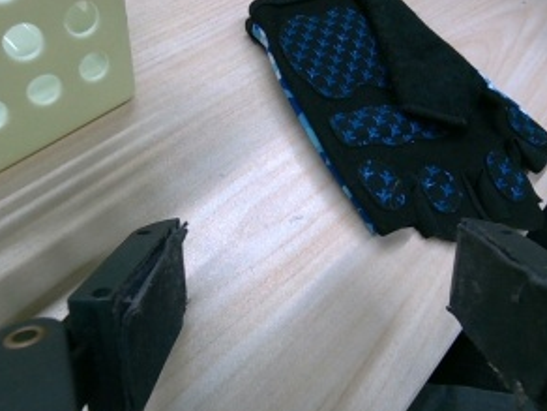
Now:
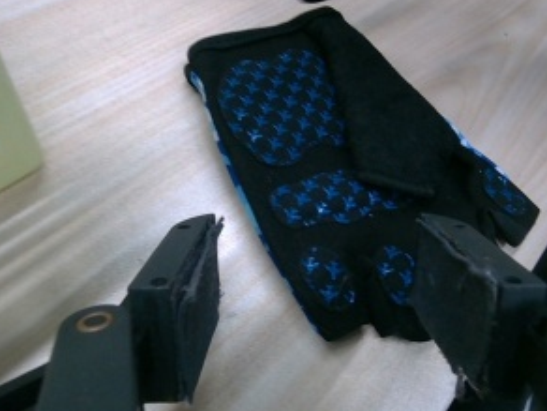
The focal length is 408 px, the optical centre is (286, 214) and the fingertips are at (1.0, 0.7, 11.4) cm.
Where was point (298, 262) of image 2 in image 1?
[356, 171]
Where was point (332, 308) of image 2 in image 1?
[387, 207]
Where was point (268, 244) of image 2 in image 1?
[330, 159]
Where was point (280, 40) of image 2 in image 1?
out of view
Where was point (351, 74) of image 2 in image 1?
[390, 26]
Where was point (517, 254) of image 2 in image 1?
[540, 181]
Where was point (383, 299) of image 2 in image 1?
[426, 206]
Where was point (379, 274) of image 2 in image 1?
[423, 187]
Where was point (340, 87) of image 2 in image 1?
[381, 37]
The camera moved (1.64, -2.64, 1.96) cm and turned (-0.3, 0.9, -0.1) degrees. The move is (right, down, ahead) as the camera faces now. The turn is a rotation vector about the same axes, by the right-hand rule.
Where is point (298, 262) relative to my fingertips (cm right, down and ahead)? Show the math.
Same point in image 1: (356, 171)
Lens distortion: small
With the camera's turn undone = (356, 171) rotated by (0.3, -0.9, 0.1) degrees = (350, 169)
Disparity in y = 169 - 262 = -93 px
Pixels from centre = 169 - 214 = -45 px
Depth = (focal length × move down - pixels from centre × move ahead) / disparity = (408 × (-2.64) - (-45) × 1.96) / (-93) = (-1077.12 - (-88.2)) / (-93) = -988.92 / (-93) = 10.6 cm
Right of the camera = (x - centre x) × depth / focal length = (298 - 286) × 10.6 / 408 = 0.3 cm
Down from the camera = (y - centre y) × depth / focal length = (262 - 214) × 10.6 / 408 = 1.2 cm
Offset = (right, down, depth) - fingertips = (0.3, 1.2, 10.6) - (1.0, 0.7, 11.4) = (-0.7, 0.5, -0.8) cm
Would closing now pinch that exact spot? yes
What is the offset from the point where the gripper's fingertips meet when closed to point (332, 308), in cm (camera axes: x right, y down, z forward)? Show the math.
Same point in image 1: (387, 207)
Lens distortion: small
With the camera's turn undone = (387, 207) rotated by (0.3, -0.9, 0.1) degrees = (380, 205)
Disparity in y = 205 - 308 = -103 px
Pixels from centre = 205 - 214 = -9 px
Depth = (focal length × move down - pixels from centre × move ahead) / disparity = (408 × (-2.64) - (-9) × 1.96) / (-103) = (-1077.12 - (-17.64)) / (-103) = -1059.48 / (-103) = 10.3 cm
Right of the camera = (x - centre x) × depth / focal length = (332 - 286) × 10.3 / 408 = 1.2 cm
Down from the camera = (y - centre y) × depth / focal length = (308 - 214) × 10.3 / 408 = 2.4 cm
Offset = (right, down, depth) - fingertips = (1.2, 2.4, 10.3) - (1.0, 0.7, 11.4) = (0.2, 1.7, -1.1) cm
Would closing now pinch that exact spot? maybe
